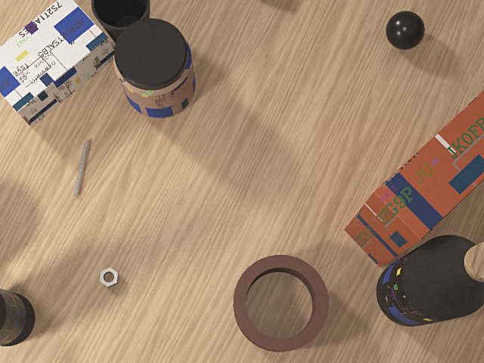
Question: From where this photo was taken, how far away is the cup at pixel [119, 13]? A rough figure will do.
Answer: 0.97m.

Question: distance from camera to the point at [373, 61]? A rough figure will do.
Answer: 0.98m.

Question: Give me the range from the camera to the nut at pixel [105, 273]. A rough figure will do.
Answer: 0.91m.

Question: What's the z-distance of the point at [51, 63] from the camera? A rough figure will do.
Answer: 0.91m.

